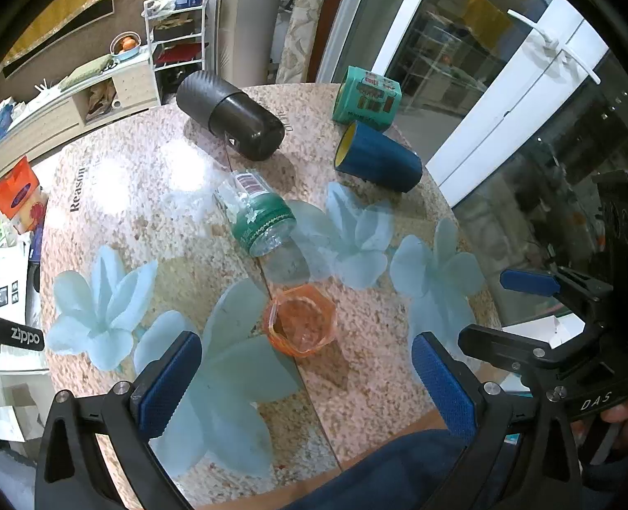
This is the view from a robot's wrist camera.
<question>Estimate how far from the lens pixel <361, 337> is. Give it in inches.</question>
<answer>About 10.9in.</answer>
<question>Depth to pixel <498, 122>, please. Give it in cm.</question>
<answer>The depth is 47.6cm.</answer>
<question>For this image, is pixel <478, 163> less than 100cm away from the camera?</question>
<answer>Yep</answer>
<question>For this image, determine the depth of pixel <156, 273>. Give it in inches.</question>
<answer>Its depth is about 9.8in.</answer>
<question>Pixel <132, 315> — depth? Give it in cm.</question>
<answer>That's 22.5cm.</answer>
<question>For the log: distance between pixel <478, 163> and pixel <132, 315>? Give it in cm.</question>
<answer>Around 84.3cm, point to point.</answer>
